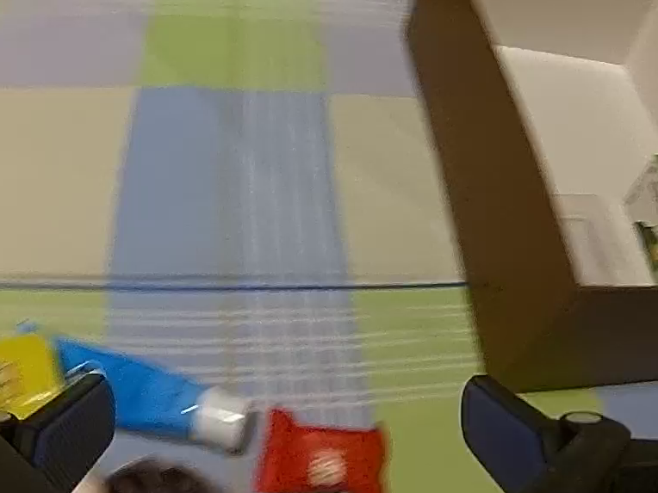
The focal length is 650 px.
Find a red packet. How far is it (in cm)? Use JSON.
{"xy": [320, 463], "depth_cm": 29.9}
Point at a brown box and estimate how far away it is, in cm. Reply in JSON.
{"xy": [531, 235], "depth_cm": 31.1}
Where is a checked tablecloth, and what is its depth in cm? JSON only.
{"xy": [135, 166], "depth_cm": 42.2}
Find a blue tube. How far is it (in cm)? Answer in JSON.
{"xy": [144, 398], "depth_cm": 31.1}
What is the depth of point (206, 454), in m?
0.313
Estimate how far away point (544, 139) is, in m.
0.497
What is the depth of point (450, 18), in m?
0.431
